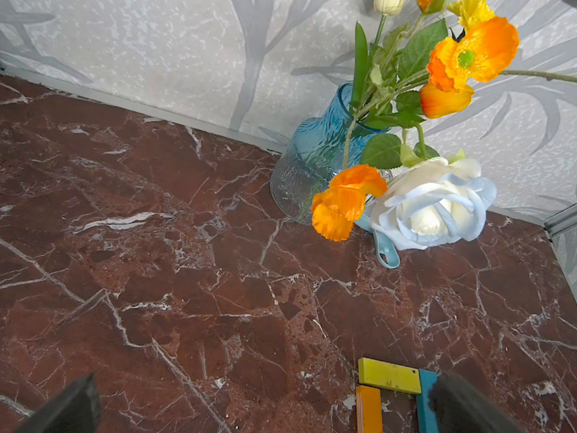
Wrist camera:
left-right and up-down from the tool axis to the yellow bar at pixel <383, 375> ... right: 0.158 m, down: 0.311 m
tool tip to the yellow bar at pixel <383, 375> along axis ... 0.243 m
